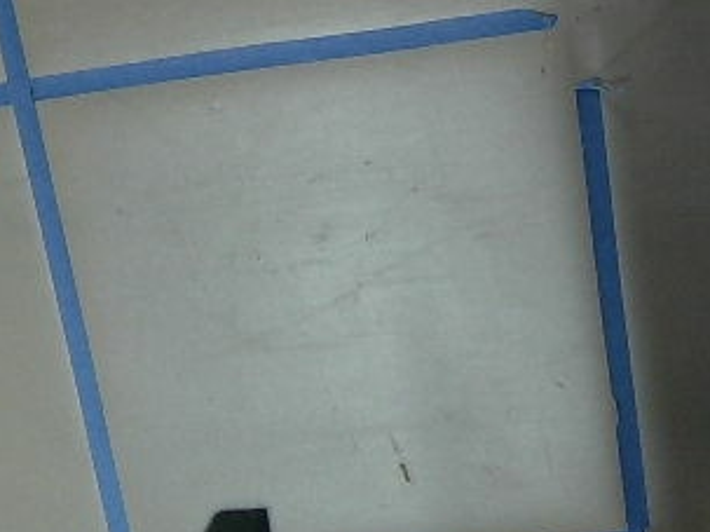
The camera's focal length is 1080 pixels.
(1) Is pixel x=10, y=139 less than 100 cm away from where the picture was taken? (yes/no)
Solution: Yes.
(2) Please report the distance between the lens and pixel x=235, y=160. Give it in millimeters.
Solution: 475 mm.
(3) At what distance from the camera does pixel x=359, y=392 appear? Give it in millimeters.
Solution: 495 mm.
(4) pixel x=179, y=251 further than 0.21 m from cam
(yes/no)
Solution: Yes.
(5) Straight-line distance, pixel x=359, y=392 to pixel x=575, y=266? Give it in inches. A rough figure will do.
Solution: 4 in.
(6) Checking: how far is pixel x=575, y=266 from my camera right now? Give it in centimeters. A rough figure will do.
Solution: 46 cm.
